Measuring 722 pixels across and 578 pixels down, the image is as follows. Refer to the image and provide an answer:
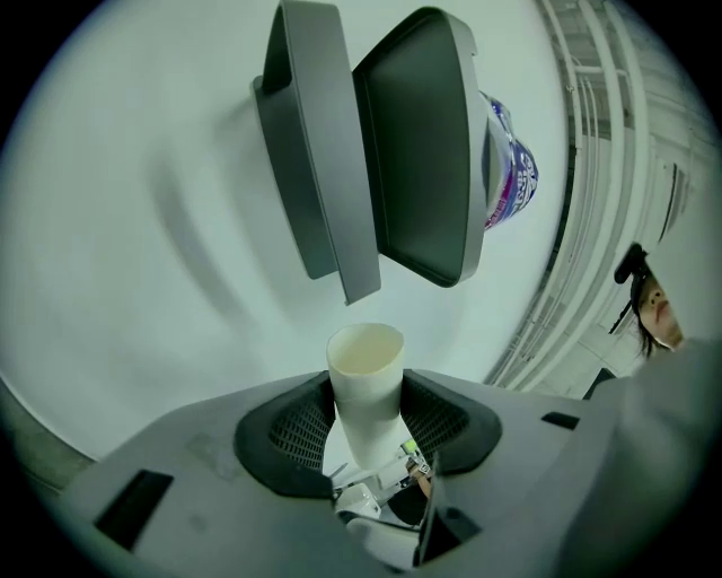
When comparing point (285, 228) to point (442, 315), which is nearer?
point (285, 228)

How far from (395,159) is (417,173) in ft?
0.090

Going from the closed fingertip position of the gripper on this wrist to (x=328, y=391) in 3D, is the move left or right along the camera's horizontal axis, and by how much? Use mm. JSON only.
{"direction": "left", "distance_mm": 30}

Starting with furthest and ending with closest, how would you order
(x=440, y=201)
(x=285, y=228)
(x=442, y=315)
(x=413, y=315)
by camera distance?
1. (x=442, y=315)
2. (x=413, y=315)
3. (x=285, y=228)
4. (x=440, y=201)

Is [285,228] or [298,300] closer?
[285,228]

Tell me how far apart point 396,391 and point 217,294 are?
6.37 inches

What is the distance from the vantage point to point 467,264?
0.097 m

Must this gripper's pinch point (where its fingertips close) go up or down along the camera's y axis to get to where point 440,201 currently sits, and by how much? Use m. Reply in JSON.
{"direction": "up", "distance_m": 0.106}

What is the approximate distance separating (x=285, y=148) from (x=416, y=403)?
189 mm

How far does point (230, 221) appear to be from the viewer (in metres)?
0.105

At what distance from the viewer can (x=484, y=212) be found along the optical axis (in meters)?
0.082

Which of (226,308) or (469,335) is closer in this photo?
(226,308)

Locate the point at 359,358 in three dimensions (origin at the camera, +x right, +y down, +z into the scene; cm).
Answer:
(-0.3, 3.8, 8.8)

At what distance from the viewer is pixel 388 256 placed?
0.165m

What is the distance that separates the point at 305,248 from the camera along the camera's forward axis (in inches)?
5.50

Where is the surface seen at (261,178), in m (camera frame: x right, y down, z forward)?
(-0.075, -0.080, 0.101)

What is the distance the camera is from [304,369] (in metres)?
0.209

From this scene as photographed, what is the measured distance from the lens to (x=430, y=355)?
35.1cm

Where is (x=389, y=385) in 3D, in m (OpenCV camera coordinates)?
(0.014, 0.054, 0.087)

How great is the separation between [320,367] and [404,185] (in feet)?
0.761

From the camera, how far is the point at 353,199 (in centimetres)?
6.7

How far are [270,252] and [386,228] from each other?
0.107 metres

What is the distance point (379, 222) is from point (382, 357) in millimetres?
121

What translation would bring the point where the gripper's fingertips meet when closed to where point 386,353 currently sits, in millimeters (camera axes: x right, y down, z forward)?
(4, -18, -21)

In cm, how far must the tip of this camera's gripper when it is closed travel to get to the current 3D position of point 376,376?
3.1

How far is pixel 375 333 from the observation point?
9.9 cm

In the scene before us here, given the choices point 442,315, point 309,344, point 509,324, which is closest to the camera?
point 309,344
